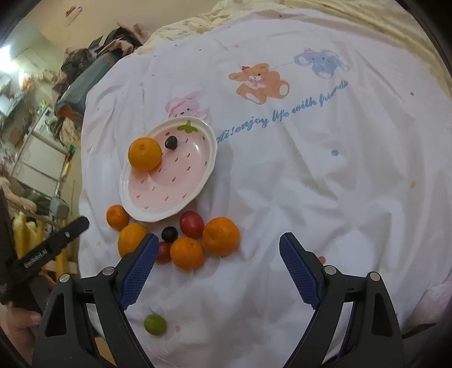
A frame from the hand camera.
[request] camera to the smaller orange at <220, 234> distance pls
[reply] 185 mm
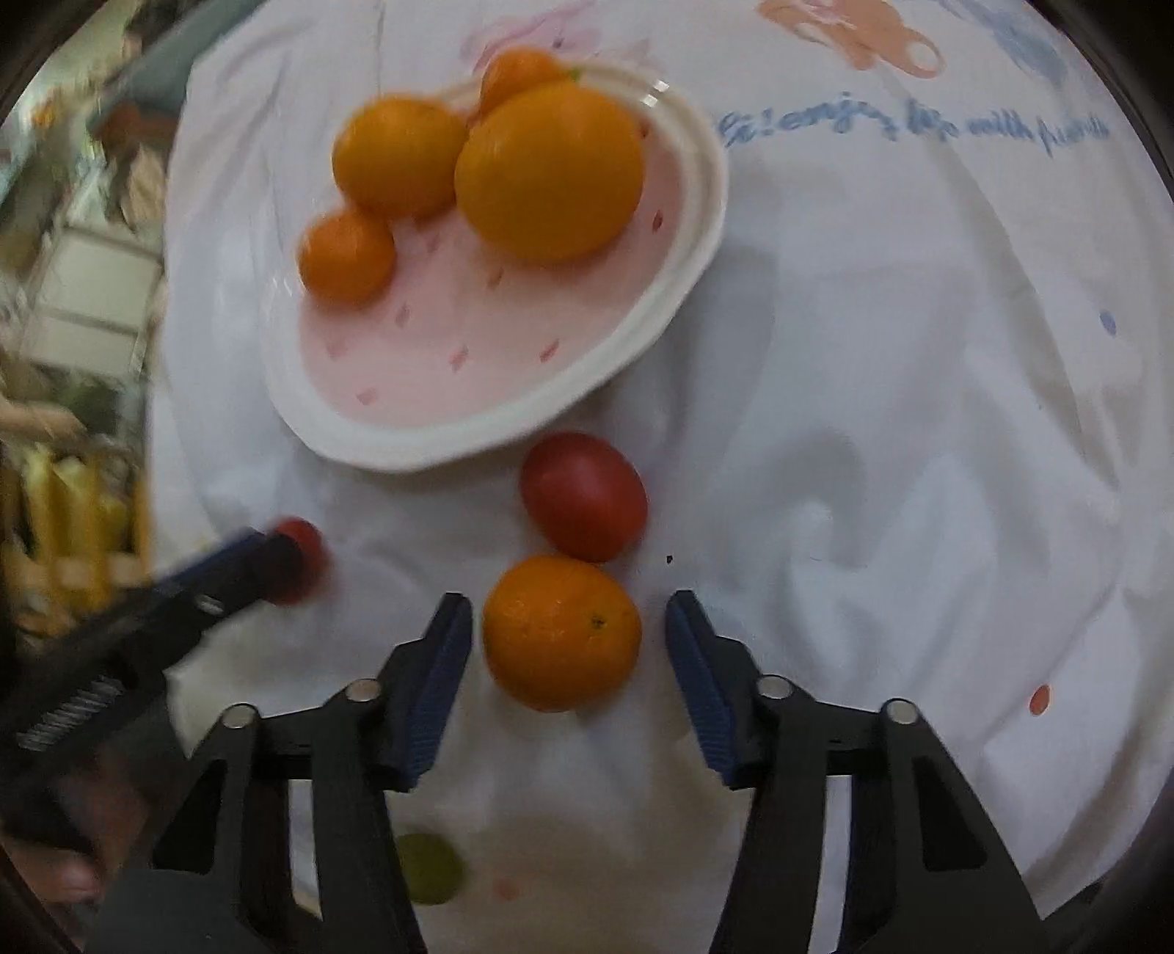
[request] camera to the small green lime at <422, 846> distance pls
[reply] 122 mm
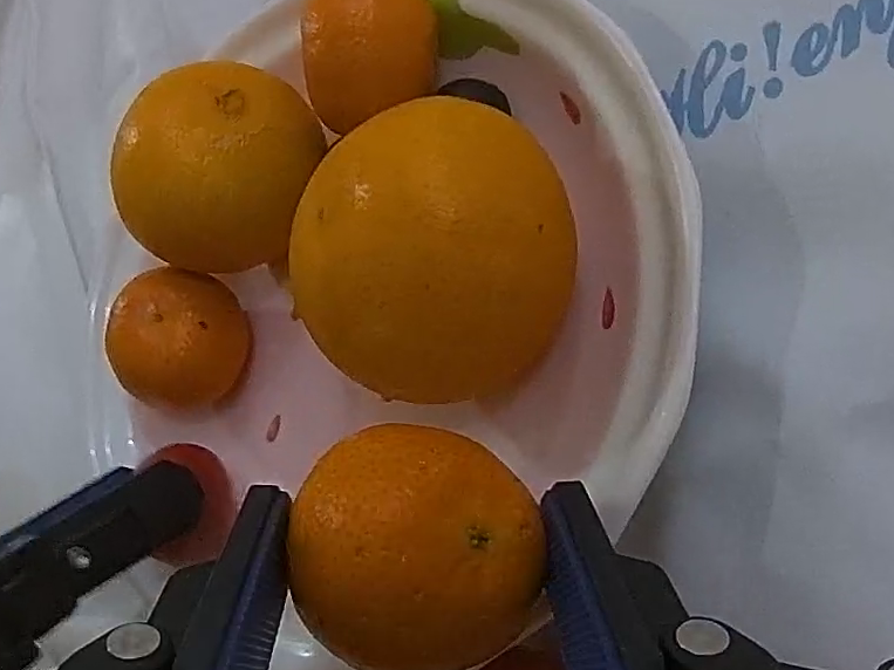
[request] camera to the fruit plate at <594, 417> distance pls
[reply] 141 mm
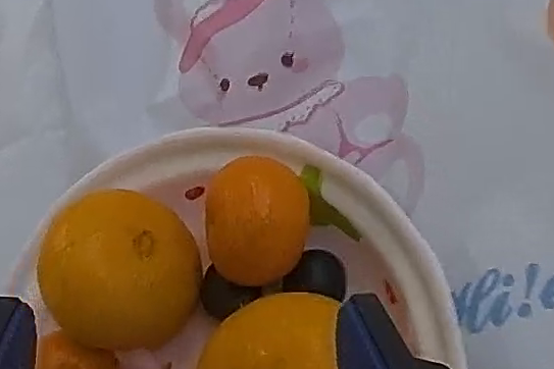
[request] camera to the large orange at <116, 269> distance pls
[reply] 217 mm
